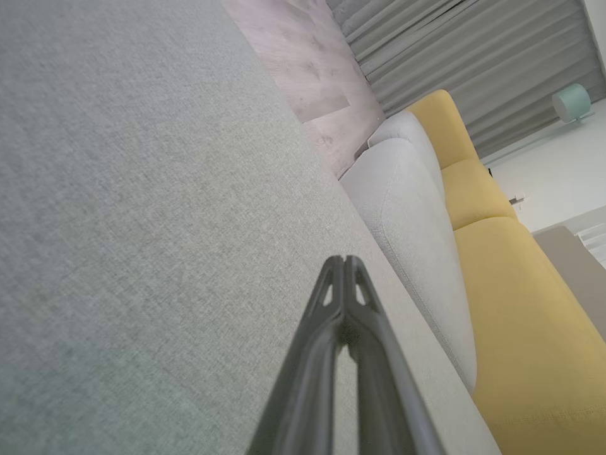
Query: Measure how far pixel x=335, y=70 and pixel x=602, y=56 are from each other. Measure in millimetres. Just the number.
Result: 2630
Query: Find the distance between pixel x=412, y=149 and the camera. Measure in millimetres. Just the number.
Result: 1378
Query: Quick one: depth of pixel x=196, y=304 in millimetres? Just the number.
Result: 156
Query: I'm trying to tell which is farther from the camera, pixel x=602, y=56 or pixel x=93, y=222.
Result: pixel x=602, y=56
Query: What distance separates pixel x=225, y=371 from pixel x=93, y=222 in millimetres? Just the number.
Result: 89
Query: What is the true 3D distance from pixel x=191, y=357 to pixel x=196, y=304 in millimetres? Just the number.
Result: 25
